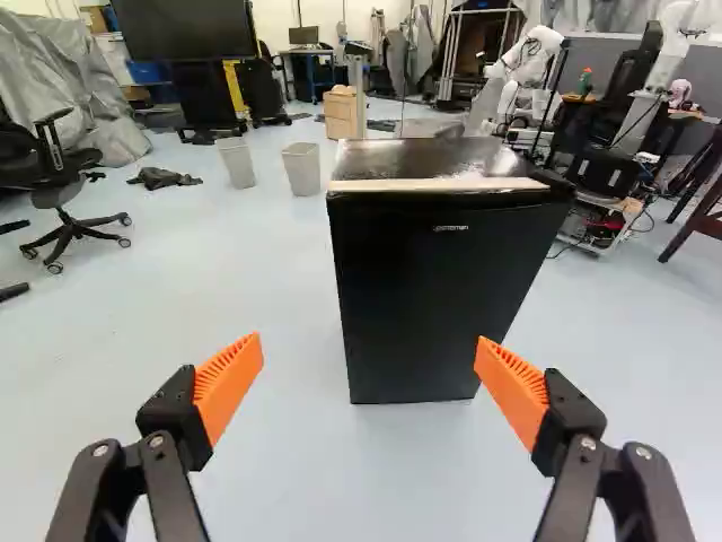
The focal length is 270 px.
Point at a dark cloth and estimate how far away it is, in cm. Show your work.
Location: (165, 177)
Edge pixels: (130, 178), (201, 178)
Size in the image = 201 - 130 = 71 px
Physical size ≈ 70.6 cm
Depth = focal length · physical size / size in the image = 270 · 70.6 / 71 = 268.5 cm
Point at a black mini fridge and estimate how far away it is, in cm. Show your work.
Location: (434, 288)
Edge pixels: (335, 273), (542, 264)
Size in the image = √((542 - 335)² + (273 - 264)²) = 207 px
Physical size ≈ 46.2 cm
Depth = focal length · physical size / size in the image = 270 · 46.2 / 207 = 60.3 cm
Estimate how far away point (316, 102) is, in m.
6.267
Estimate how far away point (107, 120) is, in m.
3.050
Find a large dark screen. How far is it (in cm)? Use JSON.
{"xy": [185, 29], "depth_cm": 280.4}
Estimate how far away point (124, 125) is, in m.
3.210
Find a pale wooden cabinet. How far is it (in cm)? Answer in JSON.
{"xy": [341, 114], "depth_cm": 336.9}
